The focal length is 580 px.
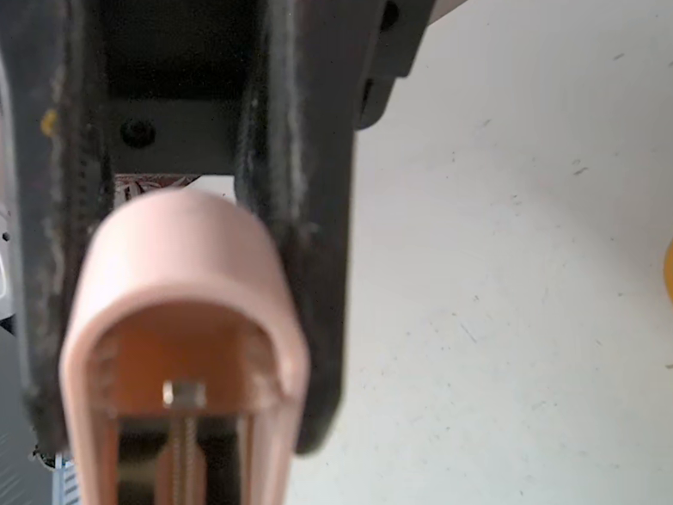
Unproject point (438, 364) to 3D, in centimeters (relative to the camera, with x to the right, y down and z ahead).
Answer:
(6.2, 7.0, 41.8)

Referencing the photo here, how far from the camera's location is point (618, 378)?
37.7 cm

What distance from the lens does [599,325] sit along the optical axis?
0.40m

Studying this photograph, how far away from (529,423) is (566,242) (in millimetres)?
130

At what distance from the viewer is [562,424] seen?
369 mm

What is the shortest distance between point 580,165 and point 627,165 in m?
0.03

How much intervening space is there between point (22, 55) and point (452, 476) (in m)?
0.35

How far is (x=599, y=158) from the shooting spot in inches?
19.18

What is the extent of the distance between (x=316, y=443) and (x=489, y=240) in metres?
0.42

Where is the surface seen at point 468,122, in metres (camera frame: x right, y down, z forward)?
(0.107, -0.107, 0.566)

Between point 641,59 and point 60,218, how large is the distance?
1.851 ft

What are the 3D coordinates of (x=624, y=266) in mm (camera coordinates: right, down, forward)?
(170, 9, 423)

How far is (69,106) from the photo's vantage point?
5.9 centimetres

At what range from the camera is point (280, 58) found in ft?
0.23

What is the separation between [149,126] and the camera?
0.12 m

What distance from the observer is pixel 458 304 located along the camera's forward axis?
44.2 cm

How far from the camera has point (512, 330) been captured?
16.39 inches
